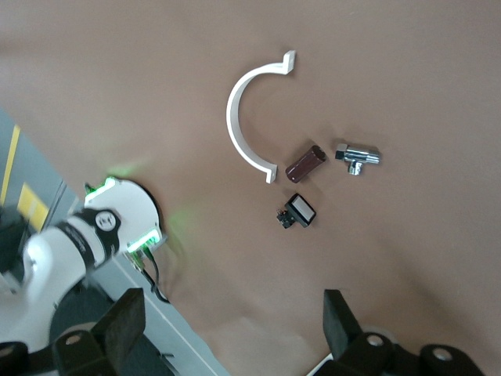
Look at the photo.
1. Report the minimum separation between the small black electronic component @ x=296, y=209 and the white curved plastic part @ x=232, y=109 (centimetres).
4cm
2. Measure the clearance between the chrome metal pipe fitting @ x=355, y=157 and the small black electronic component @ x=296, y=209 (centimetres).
9cm
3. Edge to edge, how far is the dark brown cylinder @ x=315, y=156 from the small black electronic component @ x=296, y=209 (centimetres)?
3cm
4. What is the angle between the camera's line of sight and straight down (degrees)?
38 deg
